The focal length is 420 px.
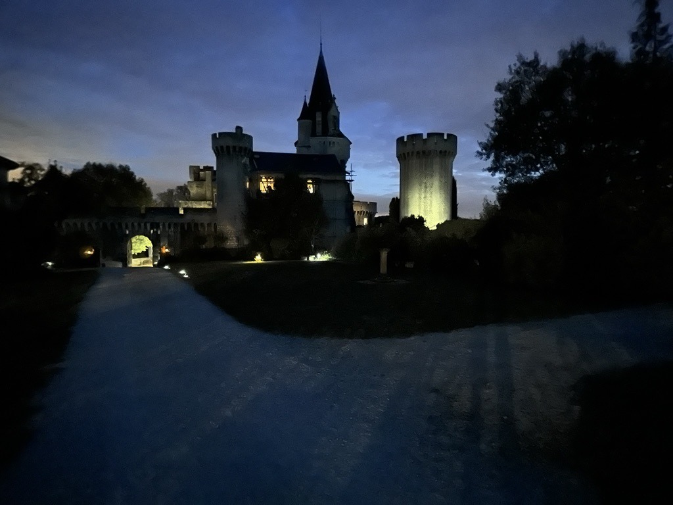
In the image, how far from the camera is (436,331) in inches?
320

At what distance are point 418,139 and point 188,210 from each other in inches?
970

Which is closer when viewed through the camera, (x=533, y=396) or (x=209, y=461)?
(x=209, y=461)

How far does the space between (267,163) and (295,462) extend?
144ft

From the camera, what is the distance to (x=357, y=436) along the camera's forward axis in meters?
4.22

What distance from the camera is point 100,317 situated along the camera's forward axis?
9938 mm

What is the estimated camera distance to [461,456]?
3.88m

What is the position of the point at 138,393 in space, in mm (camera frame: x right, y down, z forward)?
(-2563, 1823, 5398)

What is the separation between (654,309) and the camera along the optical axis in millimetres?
10133

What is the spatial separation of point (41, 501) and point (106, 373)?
296cm

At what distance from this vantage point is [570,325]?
852 cm

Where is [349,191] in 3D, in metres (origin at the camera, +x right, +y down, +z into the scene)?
(1.54, -7.02, 47.66)

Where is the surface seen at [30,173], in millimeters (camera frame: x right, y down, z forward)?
(-19858, -5141, 27094)

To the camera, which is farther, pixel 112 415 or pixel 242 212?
pixel 242 212

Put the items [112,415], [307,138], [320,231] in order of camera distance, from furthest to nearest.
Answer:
1. [307,138]
2. [320,231]
3. [112,415]

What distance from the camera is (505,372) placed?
19.4 ft

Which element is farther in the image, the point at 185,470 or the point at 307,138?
the point at 307,138

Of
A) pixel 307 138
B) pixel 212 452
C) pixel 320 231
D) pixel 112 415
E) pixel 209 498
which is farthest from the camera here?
pixel 307 138

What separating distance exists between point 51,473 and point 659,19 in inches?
1063

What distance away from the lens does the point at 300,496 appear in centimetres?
336

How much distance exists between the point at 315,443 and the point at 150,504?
4.90 ft

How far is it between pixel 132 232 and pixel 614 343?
1730 inches

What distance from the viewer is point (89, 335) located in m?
8.38
